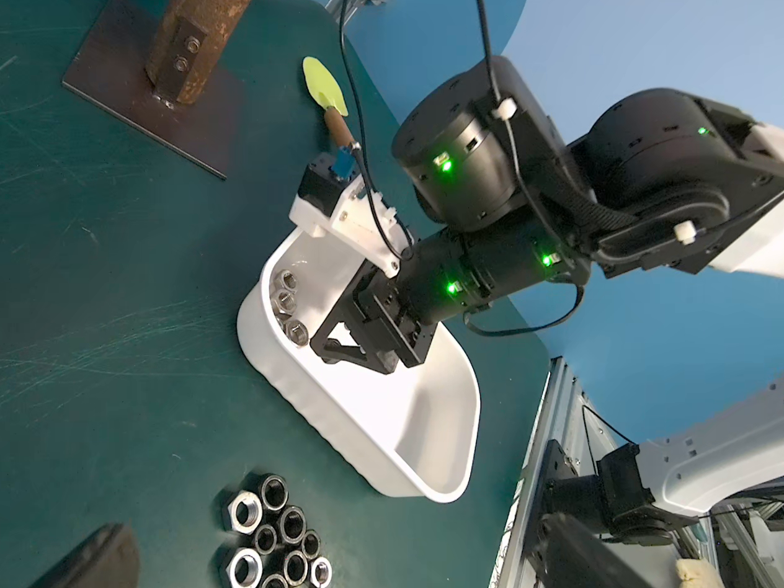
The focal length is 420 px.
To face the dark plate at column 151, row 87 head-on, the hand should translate six inches left and three inches up.
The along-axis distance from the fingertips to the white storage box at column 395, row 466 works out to six inches.
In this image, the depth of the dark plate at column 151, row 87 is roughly fourteen inches.
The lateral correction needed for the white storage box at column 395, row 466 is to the right.
